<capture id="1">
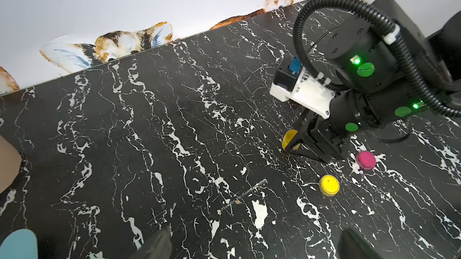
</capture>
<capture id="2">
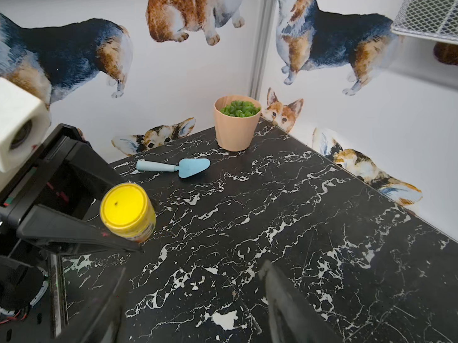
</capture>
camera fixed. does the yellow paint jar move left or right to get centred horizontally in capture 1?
Left.
